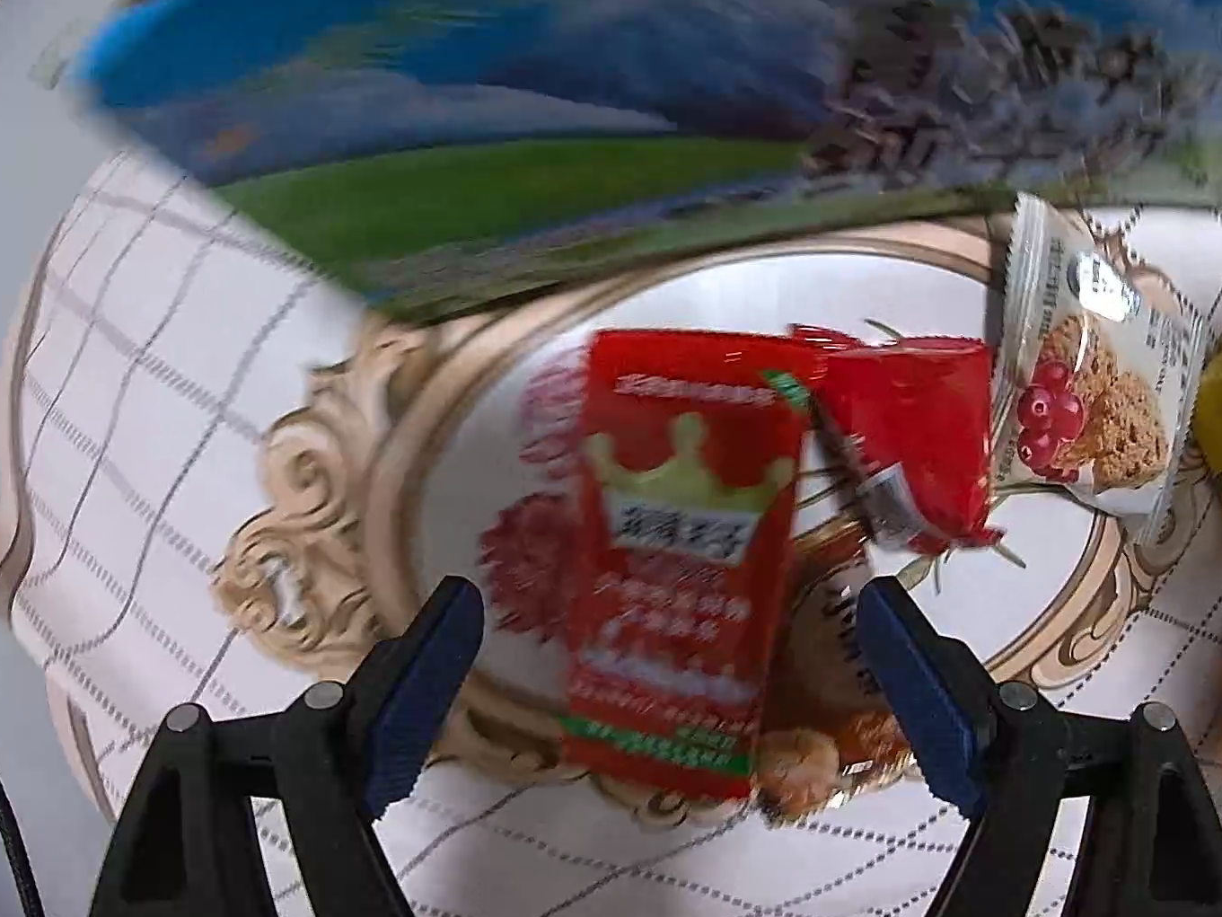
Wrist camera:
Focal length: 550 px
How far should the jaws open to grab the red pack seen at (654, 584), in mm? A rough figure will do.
roughly 52mm
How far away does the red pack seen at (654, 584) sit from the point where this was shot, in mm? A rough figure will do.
roughly 136mm
